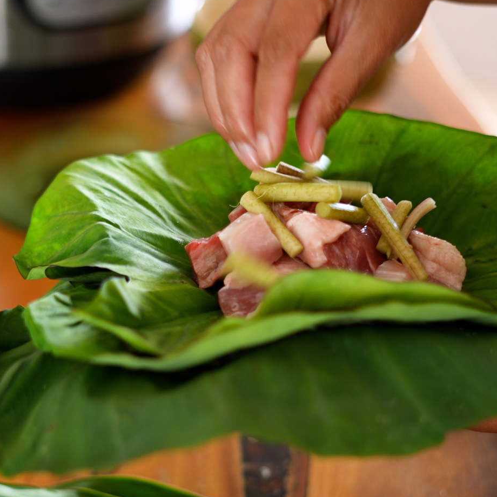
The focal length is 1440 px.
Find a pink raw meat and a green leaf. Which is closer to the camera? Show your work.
Pink raw meat: pixel (431, 262), depth ≈ 67.9 cm
Green leaf: pixel (214, 336), depth ≈ 56.6 cm
Depths: 56.6 < 67.9
Closer to the camera: green leaf
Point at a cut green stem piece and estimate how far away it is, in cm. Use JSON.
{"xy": [300, 192], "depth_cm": 67.6}
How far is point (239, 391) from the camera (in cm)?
57.2
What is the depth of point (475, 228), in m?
0.737
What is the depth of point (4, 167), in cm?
110.5
